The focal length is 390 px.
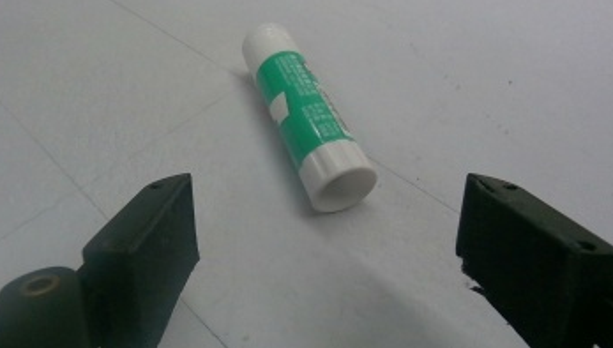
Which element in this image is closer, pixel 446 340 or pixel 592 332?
pixel 592 332

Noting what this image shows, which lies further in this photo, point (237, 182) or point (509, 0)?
point (509, 0)

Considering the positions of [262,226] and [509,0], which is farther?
[509,0]

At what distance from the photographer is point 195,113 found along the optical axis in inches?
7.14

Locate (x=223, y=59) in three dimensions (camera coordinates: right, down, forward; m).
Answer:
(-0.045, -0.063, 0.208)

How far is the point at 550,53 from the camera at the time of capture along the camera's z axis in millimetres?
222

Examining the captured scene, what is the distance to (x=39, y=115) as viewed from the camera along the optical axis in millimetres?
177

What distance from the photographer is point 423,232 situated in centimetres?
14.7

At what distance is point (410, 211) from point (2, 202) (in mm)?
162

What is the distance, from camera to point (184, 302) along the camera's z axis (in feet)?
0.41

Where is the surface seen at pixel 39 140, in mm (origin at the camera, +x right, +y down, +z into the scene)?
(-120, -15, 167)

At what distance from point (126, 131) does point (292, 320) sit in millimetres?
113

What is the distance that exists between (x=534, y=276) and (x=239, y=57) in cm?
17.8

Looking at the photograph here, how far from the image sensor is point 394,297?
0.13 m

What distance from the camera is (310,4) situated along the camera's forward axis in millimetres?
247

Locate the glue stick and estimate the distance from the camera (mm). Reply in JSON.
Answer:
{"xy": [308, 115], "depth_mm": 147}

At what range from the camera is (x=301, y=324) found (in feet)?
0.41

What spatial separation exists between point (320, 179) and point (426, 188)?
52mm
